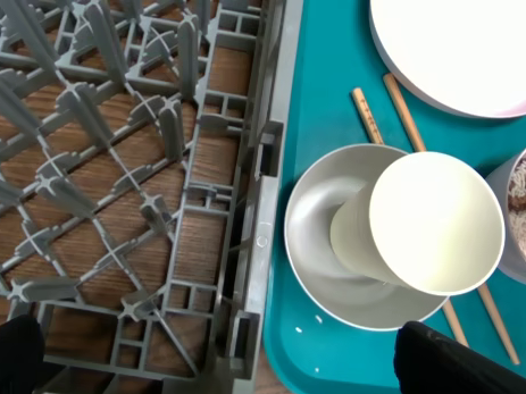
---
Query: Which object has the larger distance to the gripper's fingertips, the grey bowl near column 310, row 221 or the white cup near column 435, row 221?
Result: The grey bowl.
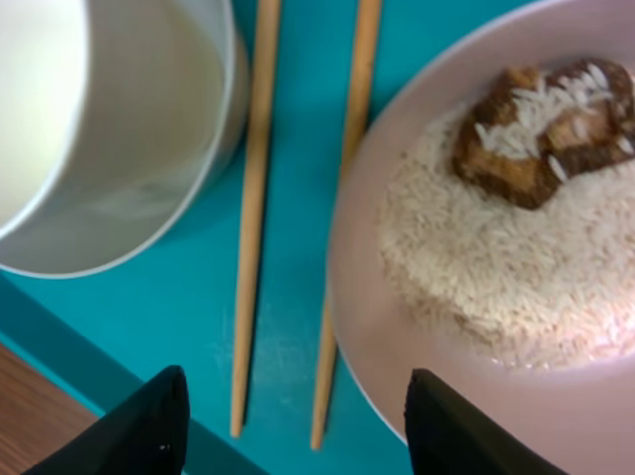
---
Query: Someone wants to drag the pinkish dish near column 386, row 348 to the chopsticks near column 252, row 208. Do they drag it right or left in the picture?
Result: Left.
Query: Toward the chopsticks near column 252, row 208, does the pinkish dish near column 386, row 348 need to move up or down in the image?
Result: Up.
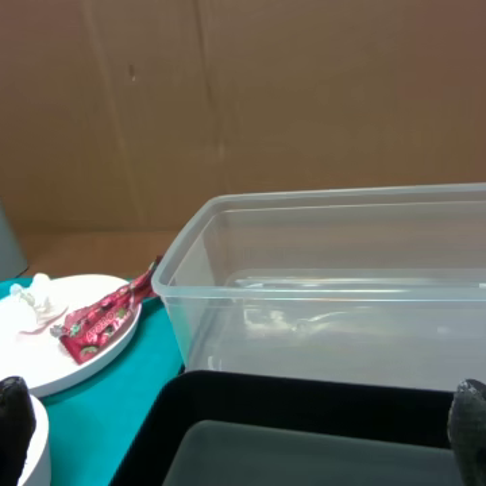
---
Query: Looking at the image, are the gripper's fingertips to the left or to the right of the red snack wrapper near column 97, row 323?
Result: Right.
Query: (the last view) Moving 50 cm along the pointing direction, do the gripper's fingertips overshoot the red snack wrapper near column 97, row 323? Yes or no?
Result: Yes.
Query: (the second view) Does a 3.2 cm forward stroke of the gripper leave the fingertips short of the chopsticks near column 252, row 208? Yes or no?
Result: Yes.
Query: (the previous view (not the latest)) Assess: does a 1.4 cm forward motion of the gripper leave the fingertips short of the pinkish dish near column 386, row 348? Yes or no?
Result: Yes.
